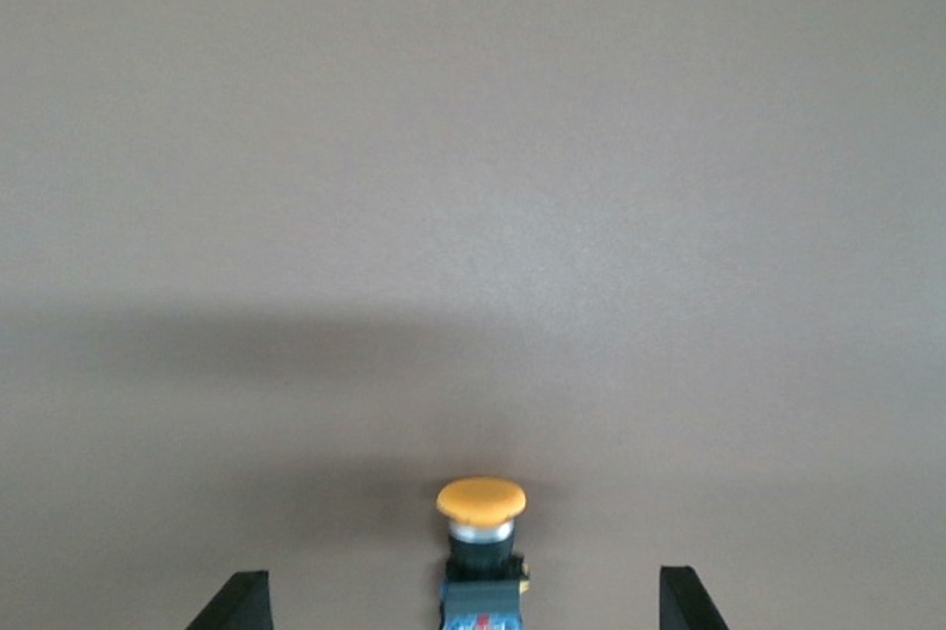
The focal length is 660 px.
From the wrist cam's viewpoint, getting the tool on the button at pixel 481,584 means going down.
